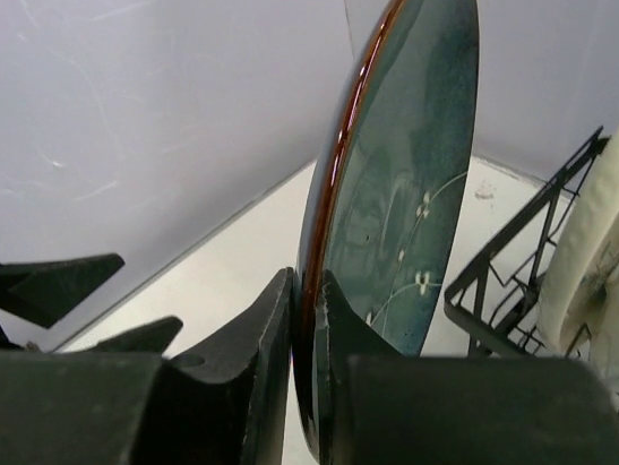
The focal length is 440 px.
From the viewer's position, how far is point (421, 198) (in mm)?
249

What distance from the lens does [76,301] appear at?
1.170 feet

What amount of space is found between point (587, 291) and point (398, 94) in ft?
0.407

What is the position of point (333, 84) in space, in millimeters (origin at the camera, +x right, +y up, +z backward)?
(43, 265, -789)

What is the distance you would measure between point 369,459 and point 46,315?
1.232ft

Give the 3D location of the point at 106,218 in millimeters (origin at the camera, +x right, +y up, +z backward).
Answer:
(-289, 19, -641)

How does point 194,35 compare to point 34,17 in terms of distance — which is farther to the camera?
point 194,35

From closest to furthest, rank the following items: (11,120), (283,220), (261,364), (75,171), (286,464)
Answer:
(261,364) < (286,464) < (11,120) < (75,171) < (283,220)

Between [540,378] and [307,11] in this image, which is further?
[307,11]

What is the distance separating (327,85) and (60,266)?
0.571 metres

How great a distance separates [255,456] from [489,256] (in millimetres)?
253

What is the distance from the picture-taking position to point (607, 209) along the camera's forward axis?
0.552 feet

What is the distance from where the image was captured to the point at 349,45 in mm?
768

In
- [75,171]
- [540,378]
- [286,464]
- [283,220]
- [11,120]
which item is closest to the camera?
[540,378]

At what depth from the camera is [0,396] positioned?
0.033 m

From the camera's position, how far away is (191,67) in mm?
608

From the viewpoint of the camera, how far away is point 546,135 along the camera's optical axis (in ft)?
1.972

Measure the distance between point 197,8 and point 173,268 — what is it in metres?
0.369

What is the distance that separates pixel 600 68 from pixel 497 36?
0.431 ft

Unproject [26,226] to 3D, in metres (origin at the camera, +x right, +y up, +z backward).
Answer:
(-0.362, 0.007, -0.575)

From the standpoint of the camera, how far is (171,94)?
1.998 feet

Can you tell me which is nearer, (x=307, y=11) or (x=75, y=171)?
(x=75, y=171)

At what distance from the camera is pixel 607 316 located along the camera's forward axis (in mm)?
205
